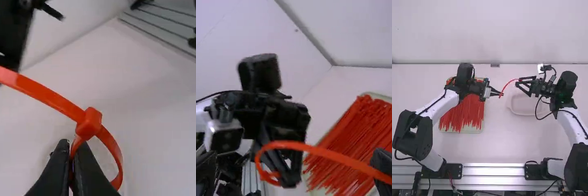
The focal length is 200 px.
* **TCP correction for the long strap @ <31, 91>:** left: 0.6 inches / up: 1.4 inches
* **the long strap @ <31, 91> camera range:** 2.8 inches
